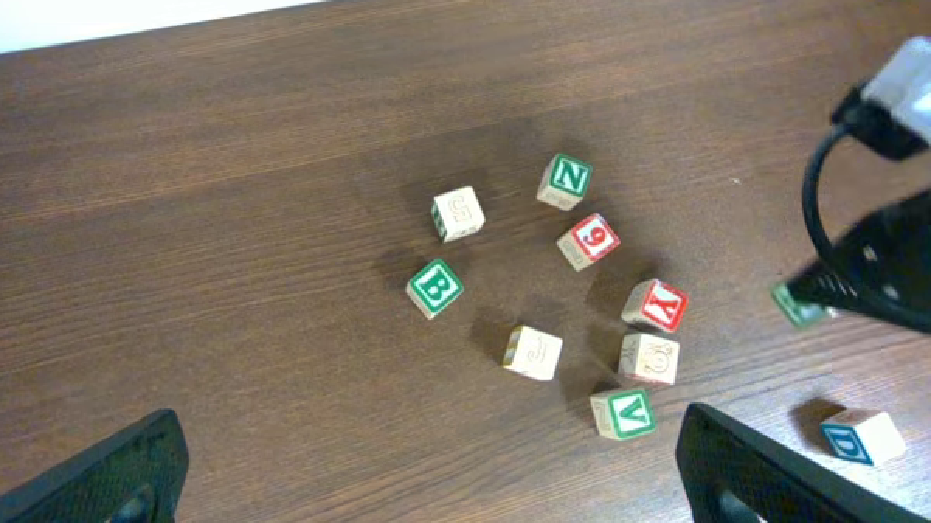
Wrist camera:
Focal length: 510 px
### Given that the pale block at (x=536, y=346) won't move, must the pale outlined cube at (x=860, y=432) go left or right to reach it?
Left

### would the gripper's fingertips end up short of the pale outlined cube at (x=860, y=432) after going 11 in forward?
No

